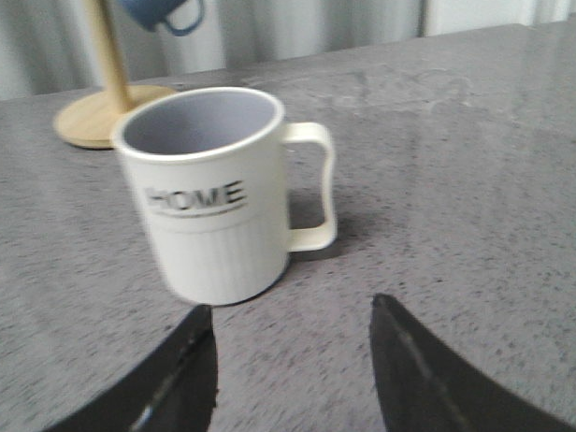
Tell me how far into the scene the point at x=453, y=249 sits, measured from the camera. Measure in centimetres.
The point at x=453, y=249 sits about 28.6 centimetres away.
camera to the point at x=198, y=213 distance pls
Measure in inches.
I'd estimate 8.7 inches.
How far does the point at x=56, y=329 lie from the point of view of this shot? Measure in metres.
It's about 0.258 metres away.
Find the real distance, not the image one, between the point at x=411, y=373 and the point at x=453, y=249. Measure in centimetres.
Estimated: 21.9 centimetres.
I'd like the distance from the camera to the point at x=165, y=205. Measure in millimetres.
Roughly 220 millimetres from the viewpoint.
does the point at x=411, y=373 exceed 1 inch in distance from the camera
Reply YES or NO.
YES
